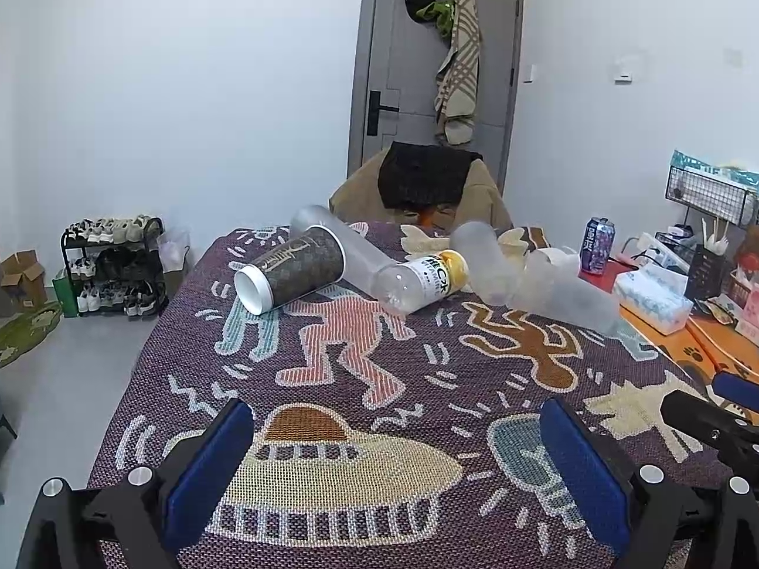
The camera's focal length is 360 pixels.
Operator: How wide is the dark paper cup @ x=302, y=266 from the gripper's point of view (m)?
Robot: 0.070 metres
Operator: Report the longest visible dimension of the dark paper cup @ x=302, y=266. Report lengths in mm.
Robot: 152 millimetres
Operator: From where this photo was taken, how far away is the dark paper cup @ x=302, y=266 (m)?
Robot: 0.443 metres
